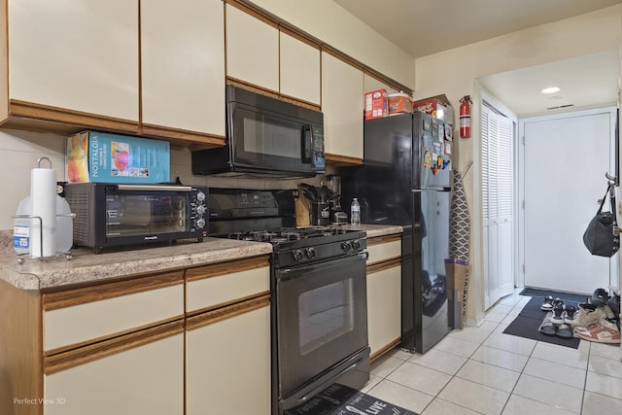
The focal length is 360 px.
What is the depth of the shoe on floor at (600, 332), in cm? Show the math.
Edge pixels: (573, 331), (619, 331)
Physical size ≈ 36.7 cm
Size in pixels = 619 − 573 = 46 px
Distance from the camera = focal length × physical size ÷ size in pixels = 360 × 36.7 ÷ 46 = 287.2 cm
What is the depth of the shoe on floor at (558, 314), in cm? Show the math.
Edge pixels: (558, 304), (557, 324)
Physical size ≈ 18.3 cm
Size in pixels = √((558 − 557)² + (324 − 304)²) = 20 px
Distance from the camera = focal length × physical size ÷ size in pixels = 360 × 18.3 ÷ 20 = 329.4 cm
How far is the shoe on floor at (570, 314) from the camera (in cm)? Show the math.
Edge pixels: (570, 305), (569, 324)
Physical size ≈ 17.9 cm
Size in pixels = √((570 − 569)² + (324 − 305)²) = 19 px
Distance from the camera = focal length × physical size ÷ size in pixels = 360 × 17.9 ÷ 19 = 339.2 cm
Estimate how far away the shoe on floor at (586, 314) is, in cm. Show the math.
Edge pixels: (570, 323), (602, 309)
Physical size ≈ 29.7 cm
Size in pixels = √((602 − 570)² + (323 − 309)²) = 35 px
Distance from the camera = focal length × physical size ÷ size in pixels = 360 × 29.7 ÷ 35 = 305.5 cm
